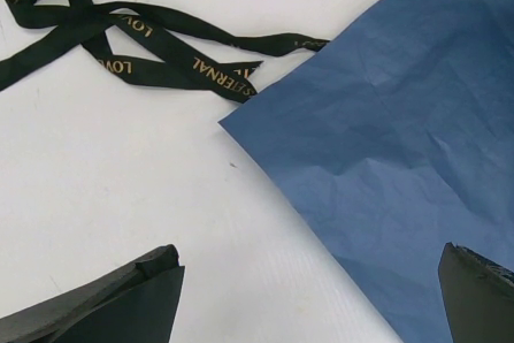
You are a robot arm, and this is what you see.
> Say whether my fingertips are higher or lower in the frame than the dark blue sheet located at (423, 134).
In the frame, the fingertips appear lower than the dark blue sheet located at (423, 134).
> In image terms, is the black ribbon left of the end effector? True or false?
true
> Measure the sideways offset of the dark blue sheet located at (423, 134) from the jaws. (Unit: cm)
I'd say 9.1cm to the right.
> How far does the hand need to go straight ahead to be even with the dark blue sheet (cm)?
That'd be 19.9cm.
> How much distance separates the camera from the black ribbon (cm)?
The black ribbon sits about 40.2cm away.
